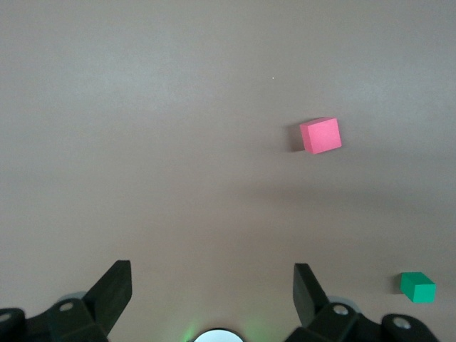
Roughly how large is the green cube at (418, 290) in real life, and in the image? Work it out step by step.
Real size ≈ 6.9 cm
Opposite edges: (418, 272), (418, 302)
Size in the image = 302 - 272 = 30 px
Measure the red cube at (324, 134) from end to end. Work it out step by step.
Real size ≈ 7.1 cm
Opposite edges: (303, 139), (338, 131)
Size in the image = sqrt((338 - 303)^2 + (139 - 131)^2) = 36 px
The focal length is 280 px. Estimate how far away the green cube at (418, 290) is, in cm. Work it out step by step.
Depth = focal length * real size / size in the image = 280 * 6.9 / 30 = 64.4 cm
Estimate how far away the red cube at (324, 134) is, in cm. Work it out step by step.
Depth = focal length * real size / size in the image = 280 * 7.1 / 36 = 55.2 cm
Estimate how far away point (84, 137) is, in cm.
60.7
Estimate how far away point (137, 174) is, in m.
0.63
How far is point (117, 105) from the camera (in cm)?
59.2
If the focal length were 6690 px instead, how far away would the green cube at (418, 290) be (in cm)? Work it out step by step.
Depth = focal length * real size / size in the image = 6690 * 6.9 / 30 = 1538.7 cm
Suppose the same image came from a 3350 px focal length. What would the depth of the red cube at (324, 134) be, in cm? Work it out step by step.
Depth = focal length * real size / size in the image = 3350 * 7.1 / 36 = 660.7 cm
